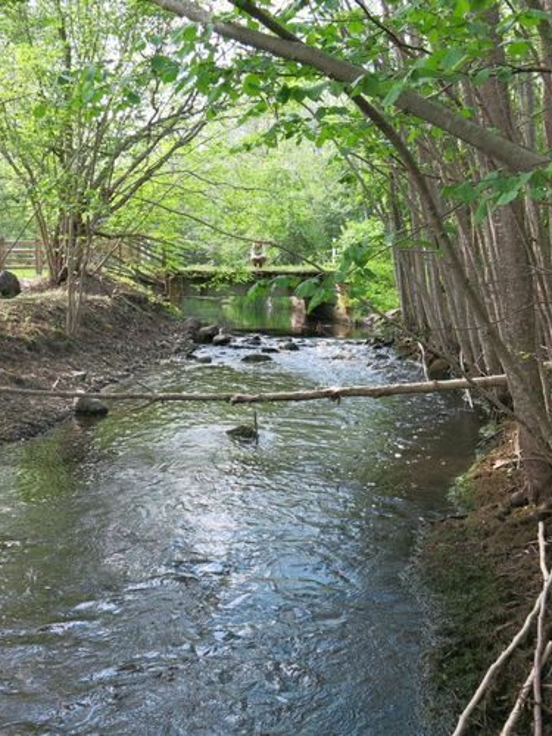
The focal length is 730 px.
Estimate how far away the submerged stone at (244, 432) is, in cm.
905.5
